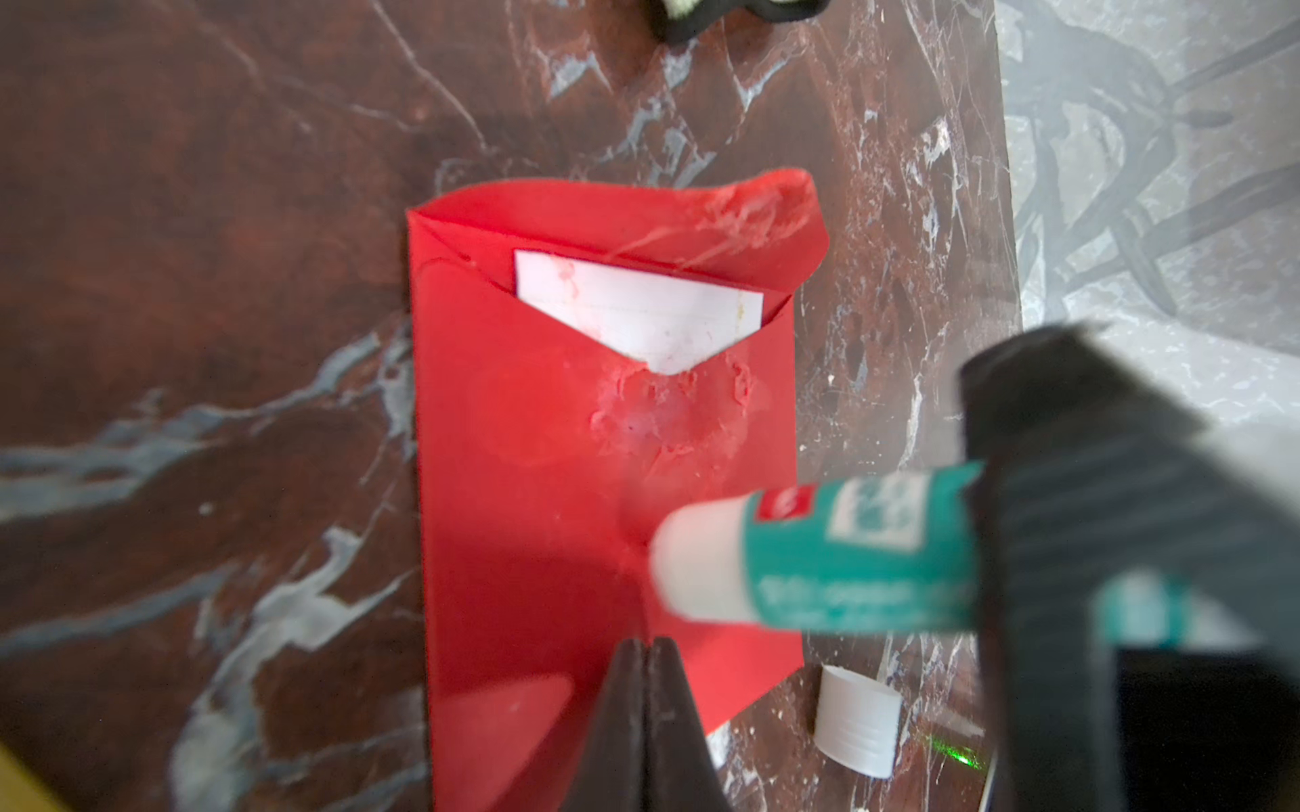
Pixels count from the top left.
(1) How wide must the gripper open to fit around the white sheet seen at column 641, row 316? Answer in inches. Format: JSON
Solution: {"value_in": 0.7}
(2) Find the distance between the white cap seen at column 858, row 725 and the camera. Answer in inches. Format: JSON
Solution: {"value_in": 5.5}
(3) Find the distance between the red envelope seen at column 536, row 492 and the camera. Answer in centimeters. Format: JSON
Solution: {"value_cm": 8.4}
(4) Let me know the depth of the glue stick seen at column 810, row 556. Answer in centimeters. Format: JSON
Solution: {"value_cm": 7.1}
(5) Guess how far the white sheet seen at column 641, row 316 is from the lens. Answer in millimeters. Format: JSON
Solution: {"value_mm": 101}
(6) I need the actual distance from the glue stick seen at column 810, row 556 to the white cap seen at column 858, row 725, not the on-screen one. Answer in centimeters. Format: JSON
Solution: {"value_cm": 10.5}
